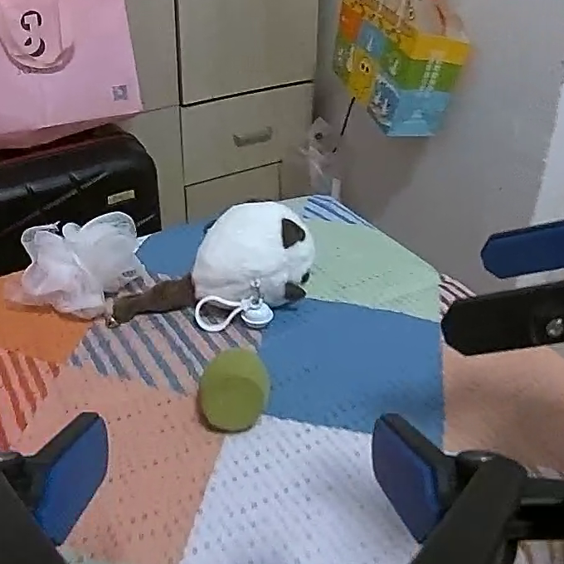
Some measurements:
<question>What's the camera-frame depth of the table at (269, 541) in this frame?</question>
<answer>approximately 29.0 centimetres</answer>
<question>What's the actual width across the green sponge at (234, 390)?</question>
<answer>approximately 4.0 centimetres</answer>
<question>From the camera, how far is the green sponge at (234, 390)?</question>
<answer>approximately 33.9 centimetres</answer>
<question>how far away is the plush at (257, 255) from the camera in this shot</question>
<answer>approximately 40.6 centimetres</answer>
